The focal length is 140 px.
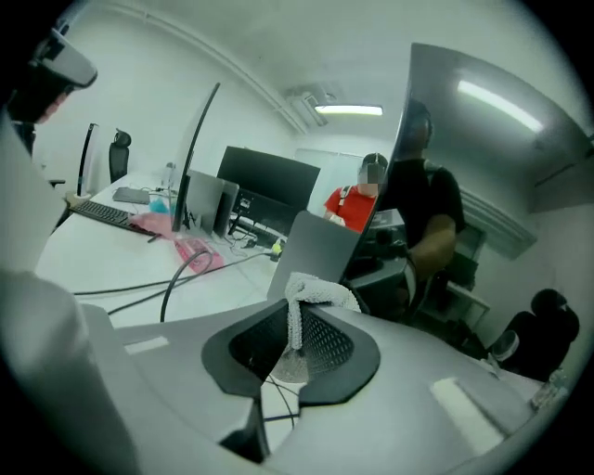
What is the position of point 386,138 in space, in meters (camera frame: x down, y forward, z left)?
(-1.762, 2.096, -1.691)

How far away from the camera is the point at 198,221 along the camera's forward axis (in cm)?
61.3

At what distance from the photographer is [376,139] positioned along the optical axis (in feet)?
7.239

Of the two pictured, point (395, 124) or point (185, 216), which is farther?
point (395, 124)

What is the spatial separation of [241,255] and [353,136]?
123.77 inches

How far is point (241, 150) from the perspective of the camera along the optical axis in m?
0.735

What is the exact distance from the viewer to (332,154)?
270.7cm

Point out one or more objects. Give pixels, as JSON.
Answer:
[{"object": "small white cloth", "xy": [316, 293]}, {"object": "glossy screen", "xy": [483, 196]}]

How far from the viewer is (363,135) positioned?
2341 mm

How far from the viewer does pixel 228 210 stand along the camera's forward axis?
21.07 inches

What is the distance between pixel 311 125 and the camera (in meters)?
2.991

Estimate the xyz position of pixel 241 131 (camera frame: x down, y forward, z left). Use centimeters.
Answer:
(-195.8, 228.1, 108.1)

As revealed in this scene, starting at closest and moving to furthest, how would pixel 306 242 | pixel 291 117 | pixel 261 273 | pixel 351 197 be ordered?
pixel 306 242 → pixel 261 273 → pixel 351 197 → pixel 291 117

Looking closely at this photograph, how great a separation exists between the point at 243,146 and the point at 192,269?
114.85 inches

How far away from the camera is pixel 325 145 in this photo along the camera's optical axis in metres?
2.802

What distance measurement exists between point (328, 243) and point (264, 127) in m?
3.358

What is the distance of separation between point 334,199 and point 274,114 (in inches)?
118.56
